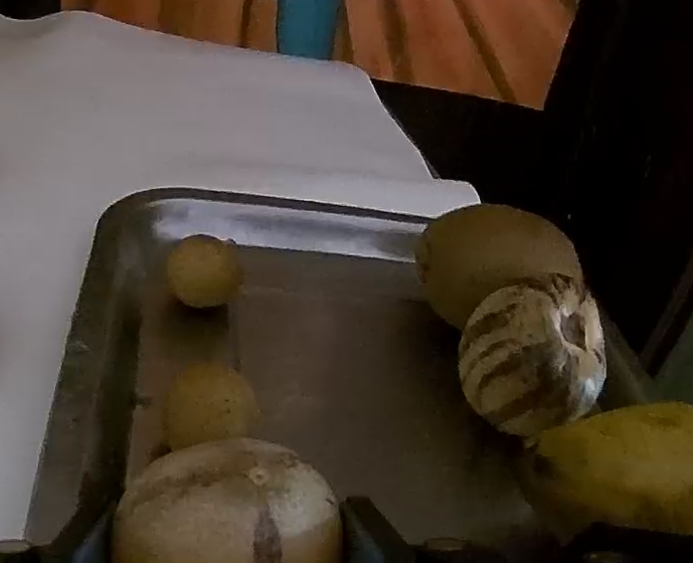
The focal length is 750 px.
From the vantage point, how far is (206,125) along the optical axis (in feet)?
1.341

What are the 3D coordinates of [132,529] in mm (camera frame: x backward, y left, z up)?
(-125, 38, -45)

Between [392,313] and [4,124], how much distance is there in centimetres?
22.7

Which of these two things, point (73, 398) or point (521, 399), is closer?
point (73, 398)

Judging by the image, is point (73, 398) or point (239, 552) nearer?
point (239, 552)

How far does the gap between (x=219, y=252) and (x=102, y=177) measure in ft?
0.351

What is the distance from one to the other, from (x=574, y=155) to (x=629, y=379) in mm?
775

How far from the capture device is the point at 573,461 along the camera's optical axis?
188 millimetres

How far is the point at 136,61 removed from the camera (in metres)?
0.471

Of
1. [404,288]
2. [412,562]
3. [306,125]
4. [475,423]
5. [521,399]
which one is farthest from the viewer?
[306,125]

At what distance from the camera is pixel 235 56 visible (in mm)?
529

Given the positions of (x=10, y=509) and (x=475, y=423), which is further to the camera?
(x=475, y=423)

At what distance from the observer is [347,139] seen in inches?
17.19

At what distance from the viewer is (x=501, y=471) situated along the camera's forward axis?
23.0cm

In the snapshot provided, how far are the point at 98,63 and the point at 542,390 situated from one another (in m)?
0.368

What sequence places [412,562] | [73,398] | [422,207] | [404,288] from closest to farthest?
[412,562] → [73,398] → [404,288] → [422,207]

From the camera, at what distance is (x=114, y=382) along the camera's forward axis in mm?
212

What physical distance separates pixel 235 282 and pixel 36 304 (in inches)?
2.79

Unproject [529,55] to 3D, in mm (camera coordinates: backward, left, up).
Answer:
(-884, -234, 280)

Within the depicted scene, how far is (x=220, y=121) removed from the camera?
41.7 centimetres

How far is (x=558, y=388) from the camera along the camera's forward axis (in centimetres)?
21.7

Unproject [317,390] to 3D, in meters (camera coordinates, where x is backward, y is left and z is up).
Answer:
(-0.242, 0.009, -0.035)

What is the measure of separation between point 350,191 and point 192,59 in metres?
0.209
